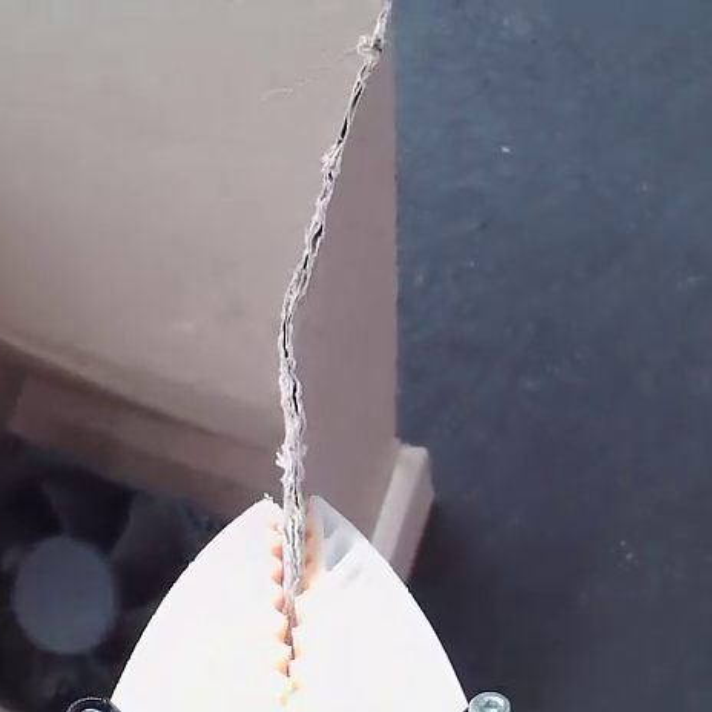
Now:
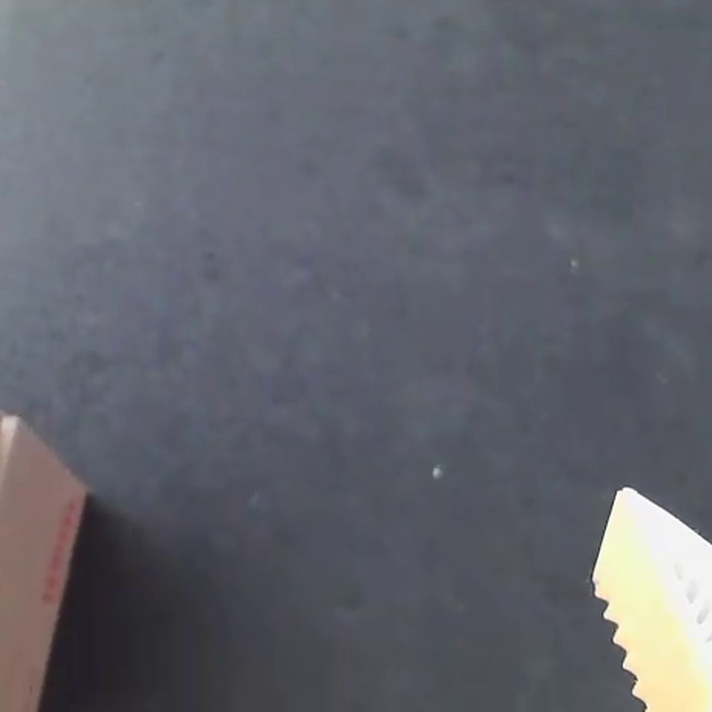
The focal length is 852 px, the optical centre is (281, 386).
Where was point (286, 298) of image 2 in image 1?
[678, 307]
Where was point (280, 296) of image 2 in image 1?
[672, 304]
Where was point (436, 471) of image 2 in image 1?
out of view
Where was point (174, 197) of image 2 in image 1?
[550, 151]
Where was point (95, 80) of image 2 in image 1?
out of view
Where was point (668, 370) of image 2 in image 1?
out of view
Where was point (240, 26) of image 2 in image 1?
out of view
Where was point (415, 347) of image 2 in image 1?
out of view
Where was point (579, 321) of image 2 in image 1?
out of view
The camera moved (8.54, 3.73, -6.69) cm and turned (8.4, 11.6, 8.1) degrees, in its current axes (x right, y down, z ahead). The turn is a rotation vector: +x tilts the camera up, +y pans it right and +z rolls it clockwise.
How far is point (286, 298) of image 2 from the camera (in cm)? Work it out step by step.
In image 1: (678, 307)
Lens distortion: too large to triangulate
Depth: about 38.3 cm
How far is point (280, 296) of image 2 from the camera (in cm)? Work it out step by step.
In image 1: (672, 304)
Lens distortion: too large to triangulate
Depth: about 38.4 cm
